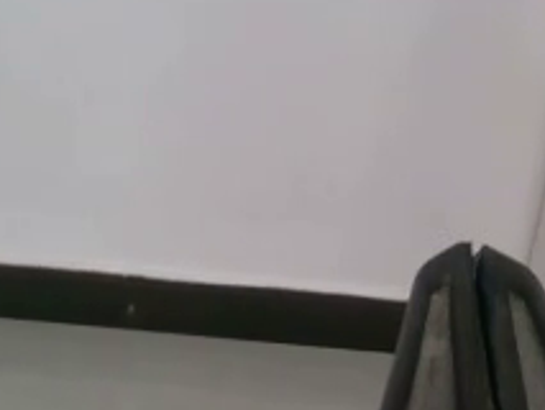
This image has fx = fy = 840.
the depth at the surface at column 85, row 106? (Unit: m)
I'd estimate 0.665 metres.
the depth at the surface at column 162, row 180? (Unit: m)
I'd estimate 0.688 metres.
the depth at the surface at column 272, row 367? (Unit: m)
I'd estimate 0.730 metres.
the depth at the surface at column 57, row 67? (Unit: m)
I'd estimate 0.653 metres.
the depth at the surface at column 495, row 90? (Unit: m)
I'd estimate 0.613 metres.
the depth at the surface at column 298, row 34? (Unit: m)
I'd estimate 0.615 metres.
